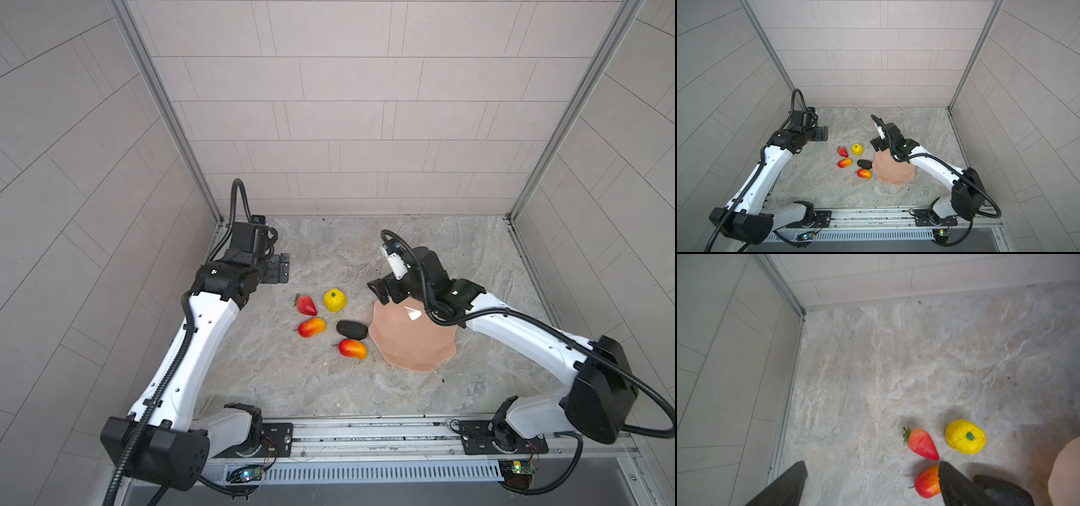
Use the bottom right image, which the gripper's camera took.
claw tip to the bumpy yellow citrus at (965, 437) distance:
10 inches.
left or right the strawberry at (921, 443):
Right.
